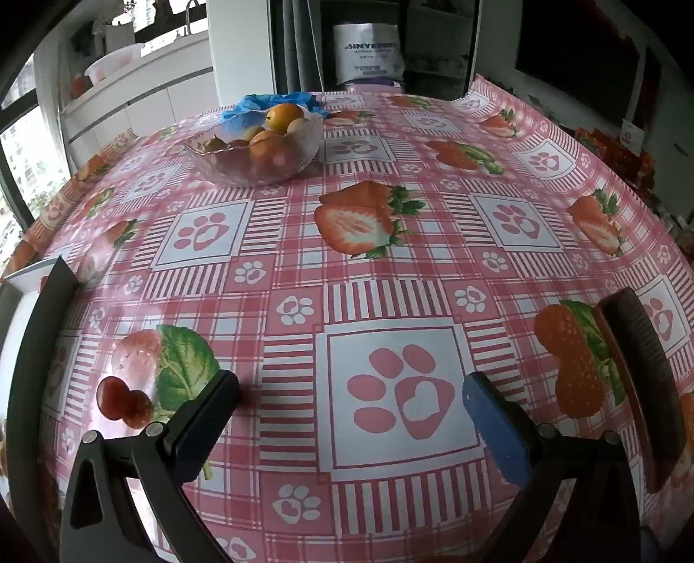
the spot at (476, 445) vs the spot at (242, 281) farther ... The spot at (242, 281)
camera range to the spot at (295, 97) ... 35.6 cm
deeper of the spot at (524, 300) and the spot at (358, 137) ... The spot at (358, 137)
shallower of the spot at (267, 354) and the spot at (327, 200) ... The spot at (267, 354)
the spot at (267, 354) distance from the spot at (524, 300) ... 15.0 cm
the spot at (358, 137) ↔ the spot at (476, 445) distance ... 31.4 cm
